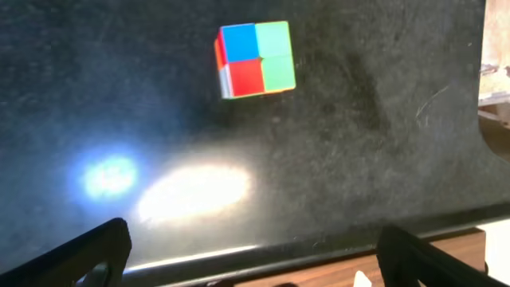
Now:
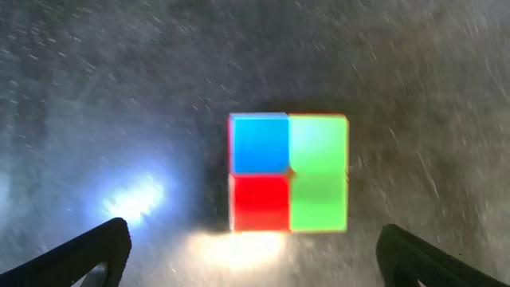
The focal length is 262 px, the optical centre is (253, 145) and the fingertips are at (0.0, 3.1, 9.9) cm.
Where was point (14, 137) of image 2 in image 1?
[54, 75]
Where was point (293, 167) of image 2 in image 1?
[261, 55]
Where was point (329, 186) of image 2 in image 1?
[283, 62]
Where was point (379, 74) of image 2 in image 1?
[305, 1]
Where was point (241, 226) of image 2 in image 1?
[236, 92]
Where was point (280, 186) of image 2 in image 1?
[255, 65]
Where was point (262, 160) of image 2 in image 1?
[242, 51]
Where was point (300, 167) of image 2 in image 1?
[264, 54]
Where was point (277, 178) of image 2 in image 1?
[253, 60]
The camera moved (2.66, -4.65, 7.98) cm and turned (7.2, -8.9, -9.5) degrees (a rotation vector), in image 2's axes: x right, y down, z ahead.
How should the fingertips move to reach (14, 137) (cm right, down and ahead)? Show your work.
Match in image 1: (54, 75)
Lens distortion: small
Without the rotation = (54, 75) rotated by (-7.2, 8.9, 9.5) degrees = (126, 89)
Parallax in x = 126 - 14 = 112 px
Pixels from centre = 126 - 253 = -127 px
Depth = (focal length × move right - pixels from centre × move ahead) / parallax = (262 × 2.66 - (-127) × 7.98) / 112 = (696.92 - (-1013.46)) / 112 = 1710.38 / 112 = 15.3 cm
Right of the camera = (x - centre x) × depth / focal length = (14 - 253) × 15.3 / 262 = -14.0 cm
Down from the camera = (y - centre y) × depth / focal length = (137 - 145) × 15.3 / 262 = -0.5 cm
From the fingertips = (right, down, depth) - fingertips = (-14.0, -0.5, 15.3) - (0.0, 3.1, 9.9) = (-14.0, -3.6, 5.4) cm
Would closing now pinch that exact spot? no
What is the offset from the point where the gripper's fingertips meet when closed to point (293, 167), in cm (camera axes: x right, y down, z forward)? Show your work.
Match in image 1: (261, 55)
Lens distortion: small
Without the rotation = (261, 55) rotated by (-7.2, 8.9, 9.5) degrees = (313, 95)
Parallax in y = 95 - 167 = -72 px
Pixels from centre = 95 - 145 = -50 px
Depth = (focal length × move down - pixels from centre × move ahead) / parallax = (262 × (-4.65) - (-50) × 7.98) / (-72) = (-1218.3 - (-399)) / (-72) = -819.3 / (-72) = 11.4 cm
Right of the camera = (x - centre x) × depth / focal length = (293 - 253) × 11.4 / 262 = 1.7 cm
Down from the camera = (y - centre y) × depth / focal length = (167 - 145) × 11.4 / 262 = 1.0 cm
From the fingertips = (right, down, depth) - fingertips = (1.7, 1.0, 11.4) - (0.0, 3.1, 9.9) = (1.7, -2.1, 1.5) cm
Would closing now pinch that exact spot? no
